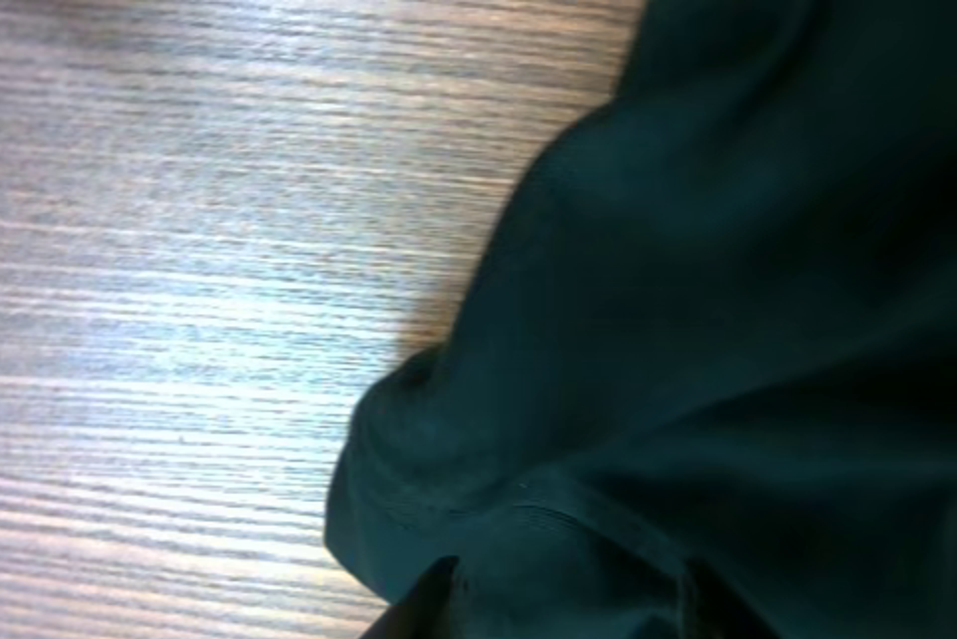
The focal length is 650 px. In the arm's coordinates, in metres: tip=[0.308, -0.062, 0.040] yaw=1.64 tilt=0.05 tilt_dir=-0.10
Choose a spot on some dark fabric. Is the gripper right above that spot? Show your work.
Dark fabric: pixel (822, 361)
Spot straight below the gripper: (576, 421)
Offset right in the image ≈ 0.049 m
Offset up in the image ≈ 0.015 m
Image right, in the arm's axes = (cos(yaw), sin(yaw)) = (cos(1.64), sin(1.64)) = (-0.069, 0.998)
Image up, in the arm's axes = (-sin(yaw), cos(yaw)) = (-0.998, -0.069)
Move = offset right × image right + offset up × image up = 0.049 × (-0.069, 0.998) + 0.015 × (-0.998, -0.069) = (-0.018, 0.048) m
Target = tip + move = (0.308, -0.062) + (-0.018, 0.048) = (0.290, -0.014) m
Length of the move = √((-0.018)² + 0.048²) = 0.051 m
Lined up (within 0.02 m)? 0.051 ≥ 0.02, so no
